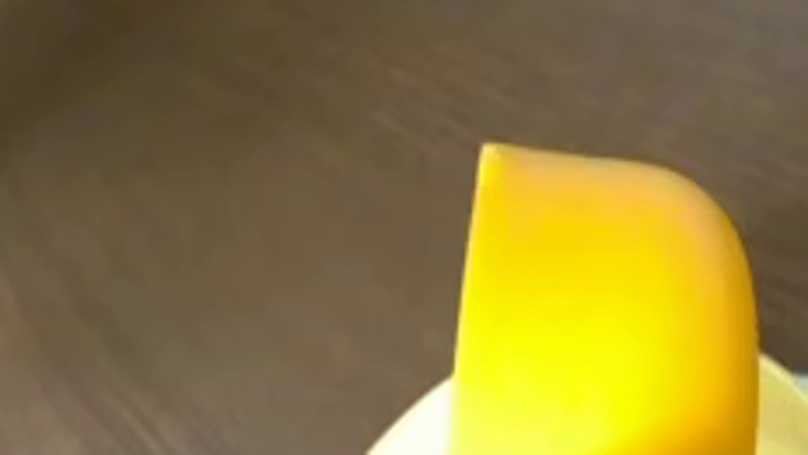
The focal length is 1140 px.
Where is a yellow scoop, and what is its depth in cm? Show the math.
Pixel: (606, 337)
Endpoints: (454, 426), (753, 450)
Size in the image = sqrt((753 - 454)**2 + (450 - 426)**2) = 300 px
Actual size ~ 2.9 cm
Distance = focal length * actual size / size in the image = 1140 * 2.9 / 300 = 11.0 cm
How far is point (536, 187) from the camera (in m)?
0.120
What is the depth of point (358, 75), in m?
0.494
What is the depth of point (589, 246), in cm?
11.5
